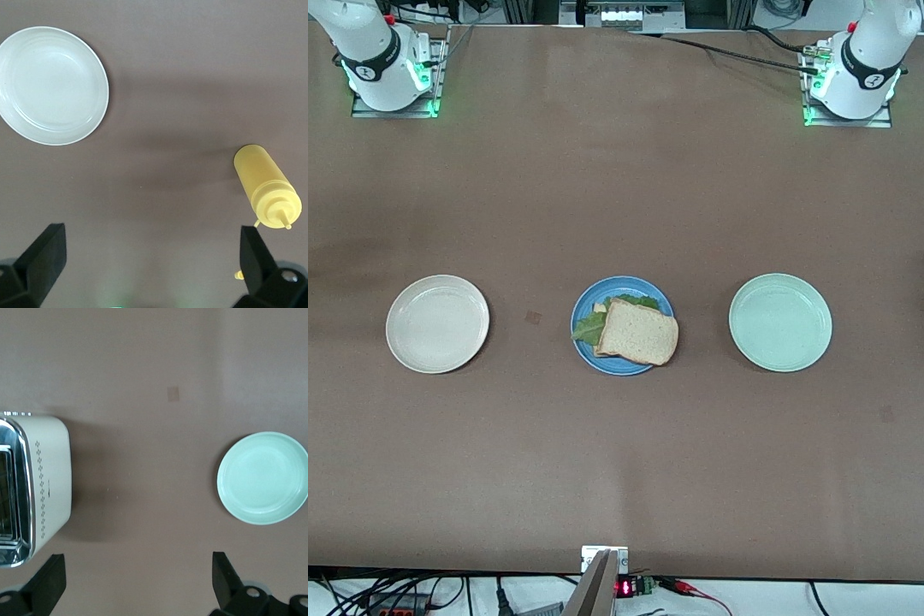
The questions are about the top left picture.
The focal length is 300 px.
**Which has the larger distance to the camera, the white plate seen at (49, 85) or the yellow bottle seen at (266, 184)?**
The white plate.

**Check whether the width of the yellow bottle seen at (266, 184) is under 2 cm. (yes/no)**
No.

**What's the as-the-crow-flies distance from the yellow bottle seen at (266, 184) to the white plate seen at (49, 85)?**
0.384 m.

